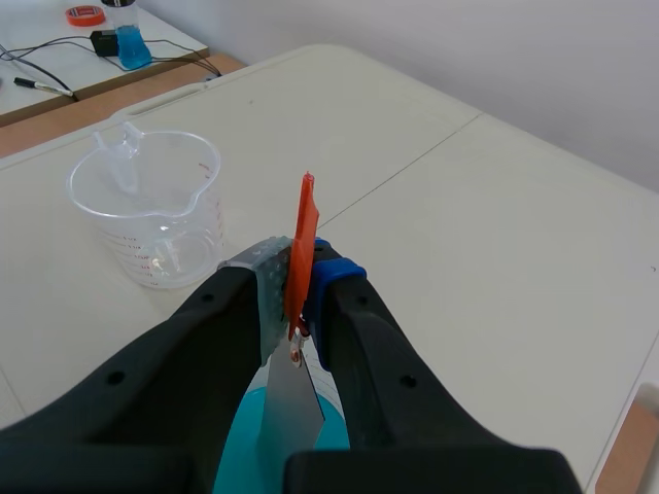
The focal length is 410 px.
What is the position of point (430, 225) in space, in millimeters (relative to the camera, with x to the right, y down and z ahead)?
(88, -17, 372)

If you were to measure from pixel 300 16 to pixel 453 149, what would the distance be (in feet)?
1.780

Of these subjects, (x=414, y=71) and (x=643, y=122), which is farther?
(x=414, y=71)

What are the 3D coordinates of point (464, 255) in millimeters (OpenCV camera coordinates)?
(113, 10, 351)

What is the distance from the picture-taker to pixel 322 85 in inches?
20.52

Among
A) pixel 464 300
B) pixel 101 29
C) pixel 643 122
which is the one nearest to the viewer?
pixel 464 300

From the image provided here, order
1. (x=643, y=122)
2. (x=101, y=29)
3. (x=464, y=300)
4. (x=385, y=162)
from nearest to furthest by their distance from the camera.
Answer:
1. (x=464, y=300)
2. (x=385, y=162)
3. (x=643, y=122)
4. (x=101, y=29)

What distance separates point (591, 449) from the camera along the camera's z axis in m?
0.255

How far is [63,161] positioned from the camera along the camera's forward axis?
1.281ft

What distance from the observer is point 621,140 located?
0.539 m

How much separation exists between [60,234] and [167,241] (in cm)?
14.7

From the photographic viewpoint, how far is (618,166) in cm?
55.8

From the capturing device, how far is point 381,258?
344mm

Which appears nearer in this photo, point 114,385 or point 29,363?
point 114,385

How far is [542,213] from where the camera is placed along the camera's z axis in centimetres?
39.2

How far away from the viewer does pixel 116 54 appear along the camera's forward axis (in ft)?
3.143

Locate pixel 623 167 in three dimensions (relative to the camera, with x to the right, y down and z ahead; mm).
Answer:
(401, -108, 553)

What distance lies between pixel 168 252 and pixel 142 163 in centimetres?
7.8

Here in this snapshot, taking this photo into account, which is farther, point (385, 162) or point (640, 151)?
point (640, 151)

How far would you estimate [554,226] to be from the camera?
1.251 feet

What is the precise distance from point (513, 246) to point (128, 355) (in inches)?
13.91

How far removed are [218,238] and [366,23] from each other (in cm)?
57.4

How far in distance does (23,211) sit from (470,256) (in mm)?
393
